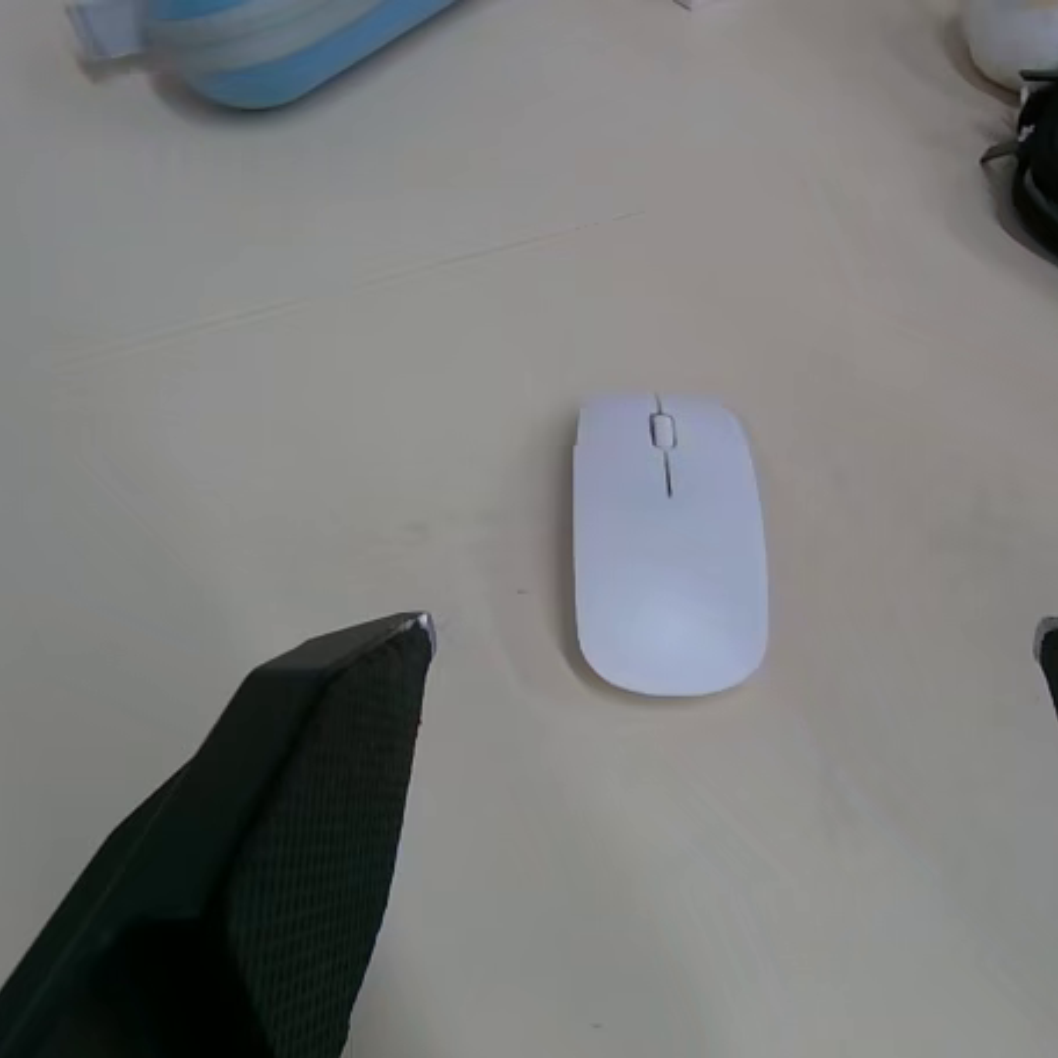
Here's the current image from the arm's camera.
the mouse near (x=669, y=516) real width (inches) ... 2.2
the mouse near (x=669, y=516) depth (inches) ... 10.9
